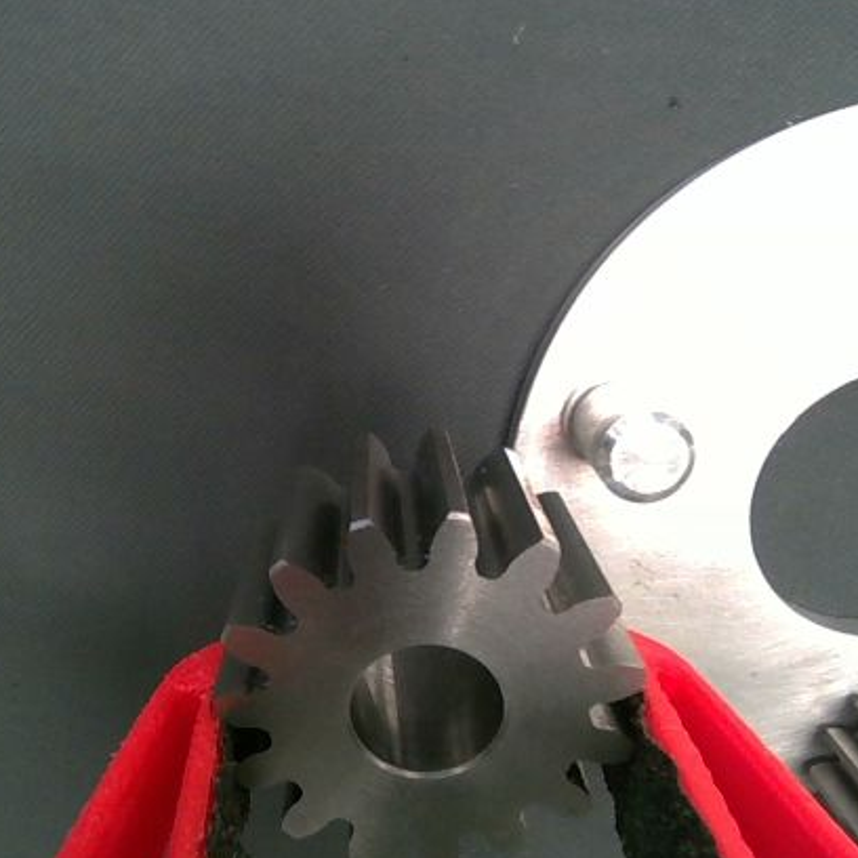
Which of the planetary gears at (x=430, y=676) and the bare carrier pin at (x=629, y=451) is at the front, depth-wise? planetary gears
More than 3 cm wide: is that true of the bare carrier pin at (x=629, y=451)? No
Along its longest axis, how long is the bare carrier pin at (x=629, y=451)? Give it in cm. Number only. 2.3
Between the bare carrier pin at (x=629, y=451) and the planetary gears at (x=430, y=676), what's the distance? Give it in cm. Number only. 6.1
